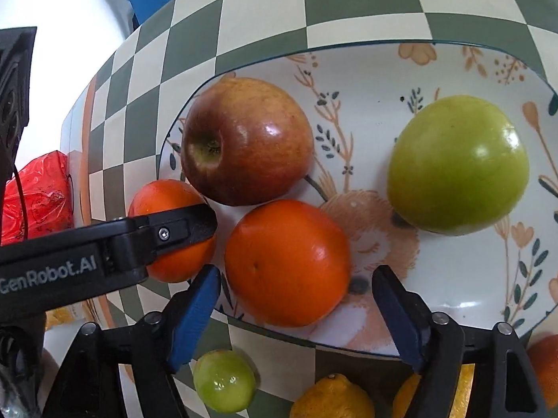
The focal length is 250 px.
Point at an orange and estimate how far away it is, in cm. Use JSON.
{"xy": [287, 263], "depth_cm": 8.8}
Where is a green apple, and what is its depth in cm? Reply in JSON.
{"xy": [458, 164], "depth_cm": 6.4}
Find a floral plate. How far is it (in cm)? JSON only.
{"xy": [376, 65], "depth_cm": 10.1}
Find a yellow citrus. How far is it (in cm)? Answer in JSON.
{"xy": [331, 411], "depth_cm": 10.5}
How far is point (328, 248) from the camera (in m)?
0.091
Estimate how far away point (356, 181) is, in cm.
12.5
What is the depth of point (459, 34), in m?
0.093
